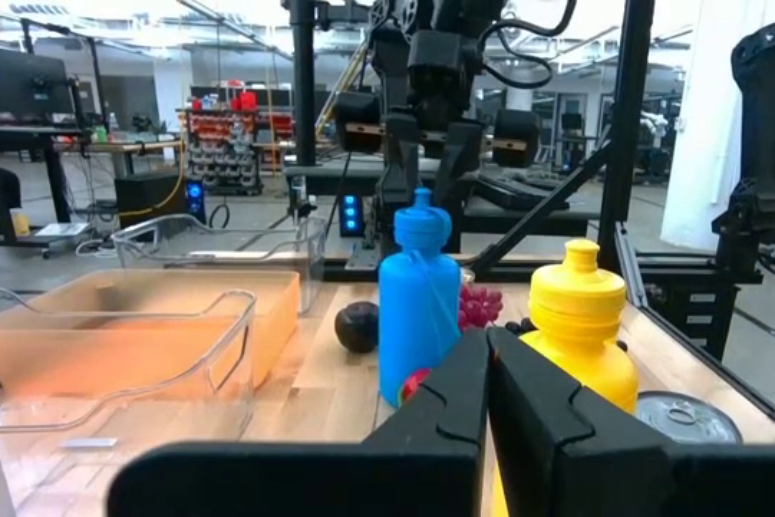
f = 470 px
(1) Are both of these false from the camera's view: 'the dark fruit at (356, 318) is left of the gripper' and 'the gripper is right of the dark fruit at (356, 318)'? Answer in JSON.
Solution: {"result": "no"}
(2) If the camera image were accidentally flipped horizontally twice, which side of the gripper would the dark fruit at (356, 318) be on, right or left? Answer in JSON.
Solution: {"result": "left"}
